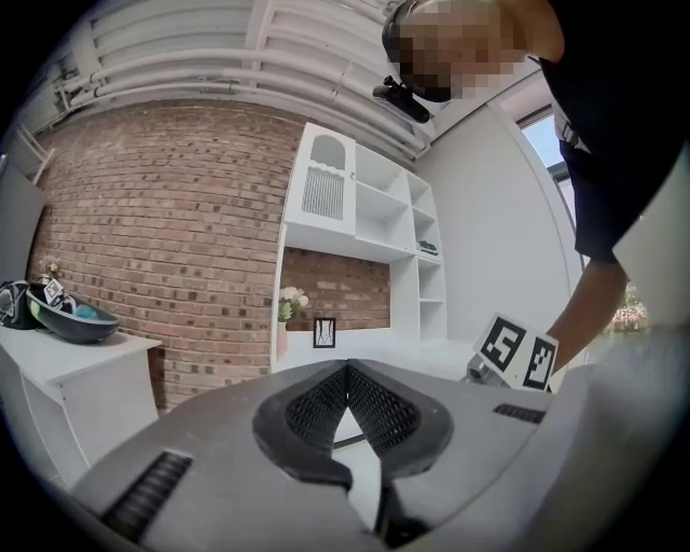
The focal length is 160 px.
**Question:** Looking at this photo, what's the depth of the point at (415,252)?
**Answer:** Its depth is about 0.918 m.

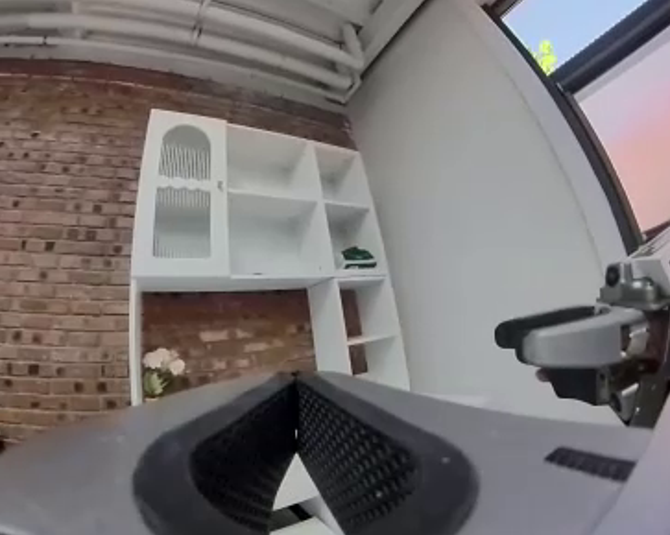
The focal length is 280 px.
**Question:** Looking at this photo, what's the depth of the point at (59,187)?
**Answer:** Its depth is about 0.835 m.

